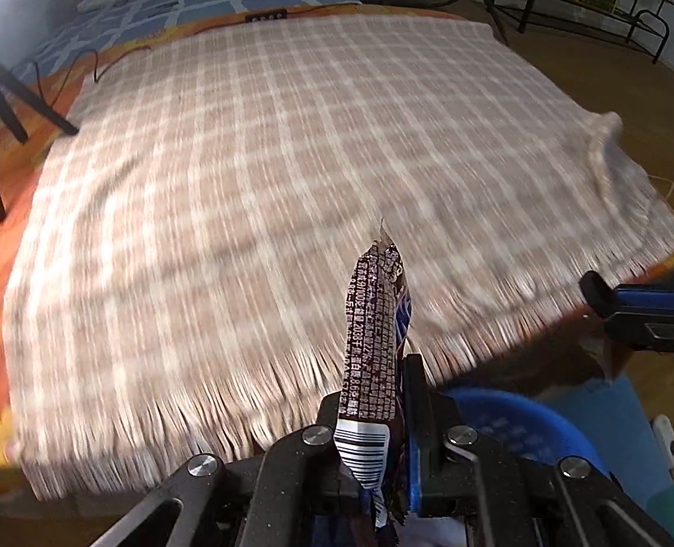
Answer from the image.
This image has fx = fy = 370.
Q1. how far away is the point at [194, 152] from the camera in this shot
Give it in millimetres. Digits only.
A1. 287

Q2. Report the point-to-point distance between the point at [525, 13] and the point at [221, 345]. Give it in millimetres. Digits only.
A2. 1935

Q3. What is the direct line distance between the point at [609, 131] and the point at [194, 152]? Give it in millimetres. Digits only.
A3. 426

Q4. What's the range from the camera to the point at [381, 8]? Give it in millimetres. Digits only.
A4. 553

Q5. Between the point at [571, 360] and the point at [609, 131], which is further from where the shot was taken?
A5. point at [571, 360]

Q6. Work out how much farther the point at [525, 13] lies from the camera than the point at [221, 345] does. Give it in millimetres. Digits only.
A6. 1070

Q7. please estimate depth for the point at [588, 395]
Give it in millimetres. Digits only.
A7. 452

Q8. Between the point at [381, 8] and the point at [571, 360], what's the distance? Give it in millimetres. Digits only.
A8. 711

